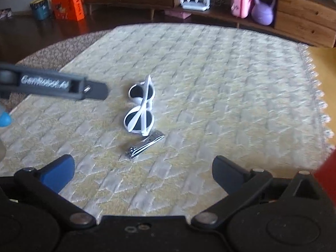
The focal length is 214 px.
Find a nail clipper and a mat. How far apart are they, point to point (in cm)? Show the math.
Nail clipper: pixel (146, 144), depth ≈ 27.1 cm
Mat: pixel (235, 90), depth ≈ 33.8 cm
Offset in the image plane ≈ 16.9 cm
Depth offset = 33.8 - 27.1 = 6.7 cm
Distance = √(offset in the image plane² + depth offset²) = √(16.9² + 6.7²) = 18.2 cm
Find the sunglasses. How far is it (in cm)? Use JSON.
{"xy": [140, 110], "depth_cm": 29.3}
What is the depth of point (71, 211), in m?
0.06
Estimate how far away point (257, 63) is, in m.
0.39
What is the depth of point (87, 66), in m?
0.44
